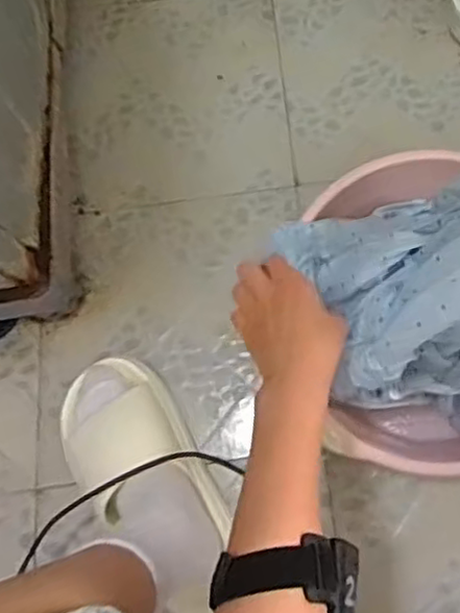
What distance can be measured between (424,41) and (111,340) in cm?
54.5

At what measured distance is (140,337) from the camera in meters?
0.802

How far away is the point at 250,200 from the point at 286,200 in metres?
0.043

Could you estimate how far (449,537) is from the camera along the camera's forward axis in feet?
2.266

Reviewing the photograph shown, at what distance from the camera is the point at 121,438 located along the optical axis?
72.6cm

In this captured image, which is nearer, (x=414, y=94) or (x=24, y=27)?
(x=24, y=27)

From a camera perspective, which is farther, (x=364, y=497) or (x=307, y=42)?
(x=307, y=42)

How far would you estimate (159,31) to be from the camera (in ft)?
2.884

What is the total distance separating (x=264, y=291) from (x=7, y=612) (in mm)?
259

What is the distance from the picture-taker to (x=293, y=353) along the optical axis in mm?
486

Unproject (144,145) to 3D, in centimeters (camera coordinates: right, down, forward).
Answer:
(-10.3, -20.7, 84.0)

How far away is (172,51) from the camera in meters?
0.867

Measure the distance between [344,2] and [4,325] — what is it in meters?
0.585

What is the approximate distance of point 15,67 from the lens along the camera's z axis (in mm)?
688

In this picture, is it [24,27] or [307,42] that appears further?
[307,42]

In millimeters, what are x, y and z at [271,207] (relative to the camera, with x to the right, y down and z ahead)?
(53, -123, 797)

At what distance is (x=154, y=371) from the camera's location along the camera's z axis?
766mm

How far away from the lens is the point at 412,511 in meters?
0.699

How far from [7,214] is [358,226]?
33.6cm

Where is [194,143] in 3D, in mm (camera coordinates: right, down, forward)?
(-41, -210, 833)

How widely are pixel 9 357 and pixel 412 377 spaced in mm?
454
